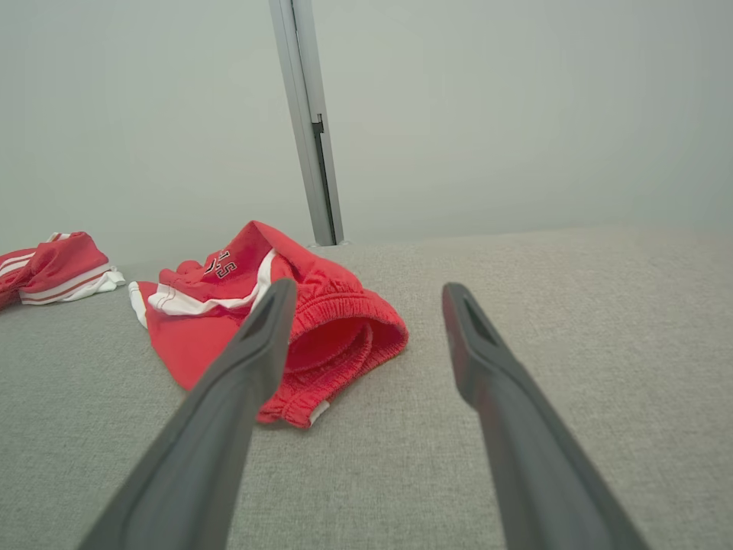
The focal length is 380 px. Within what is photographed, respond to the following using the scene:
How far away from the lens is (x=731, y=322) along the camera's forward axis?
0.903 ft

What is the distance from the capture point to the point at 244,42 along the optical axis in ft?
2.080

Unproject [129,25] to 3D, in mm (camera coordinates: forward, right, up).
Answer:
(634, -415, 436)

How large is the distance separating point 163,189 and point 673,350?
33.75 inches

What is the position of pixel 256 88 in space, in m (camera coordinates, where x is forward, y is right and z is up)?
(0.668, -0.198, 0.336)

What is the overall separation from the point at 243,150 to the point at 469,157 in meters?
0.433

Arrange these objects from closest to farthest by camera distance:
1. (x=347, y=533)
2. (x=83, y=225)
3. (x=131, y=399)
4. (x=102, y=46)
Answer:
(x=347, y=533)
(x=131, y=399)
(x=102, y=46)
(x=83, y=225)

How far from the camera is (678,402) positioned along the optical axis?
0.729ft

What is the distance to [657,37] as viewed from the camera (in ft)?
1.820

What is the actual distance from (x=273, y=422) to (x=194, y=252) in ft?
2.285

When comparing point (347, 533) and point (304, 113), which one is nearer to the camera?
point (347, 533)

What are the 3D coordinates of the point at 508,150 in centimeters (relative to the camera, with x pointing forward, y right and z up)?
(67.1, 25.9, 22.7)

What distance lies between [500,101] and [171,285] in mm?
589

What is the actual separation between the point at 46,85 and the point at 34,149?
144mm

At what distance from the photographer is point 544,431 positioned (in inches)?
2.57

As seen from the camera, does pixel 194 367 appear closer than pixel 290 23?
Yes

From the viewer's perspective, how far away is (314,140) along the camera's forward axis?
0.718m

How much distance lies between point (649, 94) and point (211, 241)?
87.4 centimetres

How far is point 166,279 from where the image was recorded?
34.5 centimetres

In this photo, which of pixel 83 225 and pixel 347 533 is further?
pixel 83 225

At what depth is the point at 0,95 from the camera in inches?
27.86

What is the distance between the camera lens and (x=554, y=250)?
0.413 meters

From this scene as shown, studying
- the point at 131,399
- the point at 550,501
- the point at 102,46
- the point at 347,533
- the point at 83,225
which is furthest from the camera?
the point at 83,225
